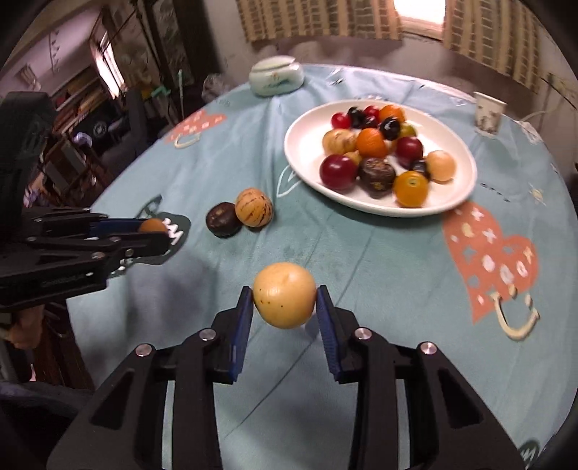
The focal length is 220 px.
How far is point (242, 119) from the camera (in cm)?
39.7
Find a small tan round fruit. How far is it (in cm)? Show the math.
Position in the image: (253, 208)
Endpoints: (239, 194), (267, 222)
Span in the image = √((267 − 239)² + (222 − 194)²) = 40 px
Real span ≈ 4.2 cm
Depth = focal length × real span ÷ span in the image = 220 × 4.2 ÷ 40 = 23.1 cm
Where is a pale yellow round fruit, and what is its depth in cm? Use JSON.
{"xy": [284, 289], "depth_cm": 10.9}
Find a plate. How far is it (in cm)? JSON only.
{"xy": [303, 149], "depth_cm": 27.7}
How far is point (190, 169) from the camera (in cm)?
32.7
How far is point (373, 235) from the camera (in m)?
0.200
